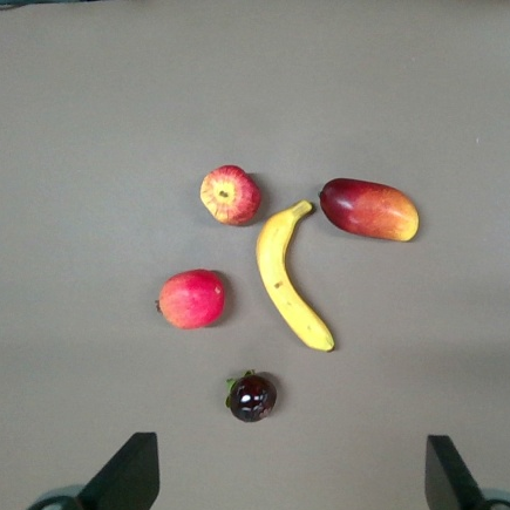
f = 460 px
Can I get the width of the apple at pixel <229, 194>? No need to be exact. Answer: About 0.07m.
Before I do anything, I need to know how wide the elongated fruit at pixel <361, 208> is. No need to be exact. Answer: Looks like 0.06m.
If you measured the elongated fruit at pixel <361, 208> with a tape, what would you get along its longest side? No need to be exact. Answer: I'd put the elongated fruit at pixel <361, 208> at 0.12m.
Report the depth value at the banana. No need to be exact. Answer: It's about 0.56m away.
